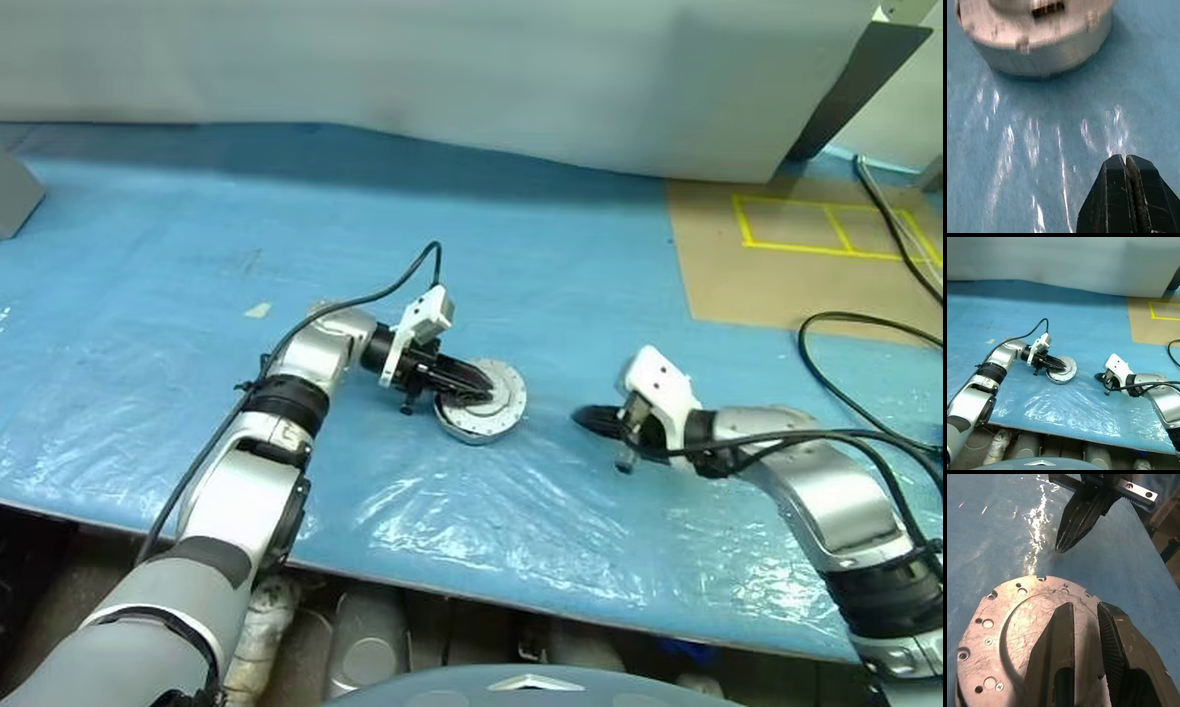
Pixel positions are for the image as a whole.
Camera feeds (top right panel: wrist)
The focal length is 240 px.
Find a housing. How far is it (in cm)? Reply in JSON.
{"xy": [1036, 36], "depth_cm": 12.7}
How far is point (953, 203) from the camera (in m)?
0.122
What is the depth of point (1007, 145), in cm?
13.4
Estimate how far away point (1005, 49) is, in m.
0.128
